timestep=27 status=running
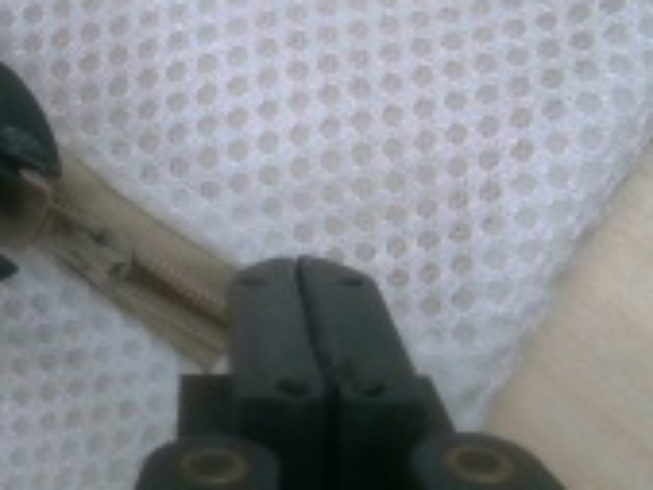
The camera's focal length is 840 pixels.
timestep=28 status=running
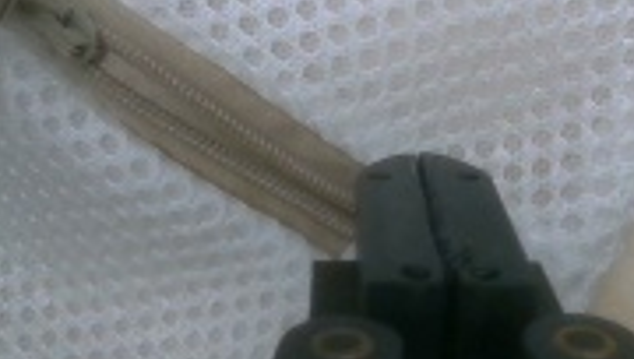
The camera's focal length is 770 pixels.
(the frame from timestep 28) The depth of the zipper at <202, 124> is 0.115 metres.
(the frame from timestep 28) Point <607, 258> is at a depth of 0.106 metres.
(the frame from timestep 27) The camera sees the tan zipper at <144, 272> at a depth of 0.112 metres.
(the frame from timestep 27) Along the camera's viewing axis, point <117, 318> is 0.112 metres out.
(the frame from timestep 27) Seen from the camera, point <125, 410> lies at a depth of 0.107 metres.
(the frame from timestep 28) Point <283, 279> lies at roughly 0.103 metres from the camera.
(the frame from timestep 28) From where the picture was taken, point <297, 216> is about 0.104 metres away.
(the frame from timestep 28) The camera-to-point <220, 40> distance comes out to 0.118 metres.
